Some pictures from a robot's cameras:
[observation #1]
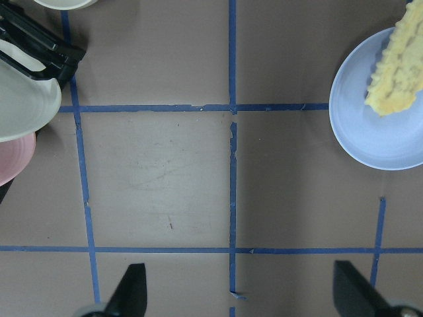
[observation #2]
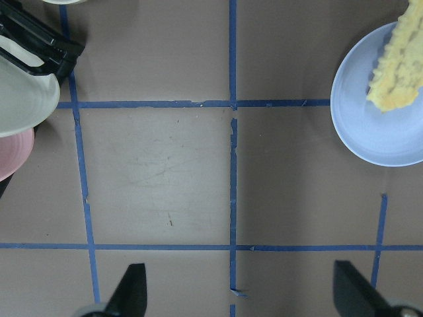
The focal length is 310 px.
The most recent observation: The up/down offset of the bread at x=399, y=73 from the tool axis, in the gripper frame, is 6 in up.
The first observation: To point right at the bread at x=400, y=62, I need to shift 10 in to the right and 6 in up.
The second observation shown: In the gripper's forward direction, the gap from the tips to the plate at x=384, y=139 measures 12 in.
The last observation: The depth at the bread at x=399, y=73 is 17 in.
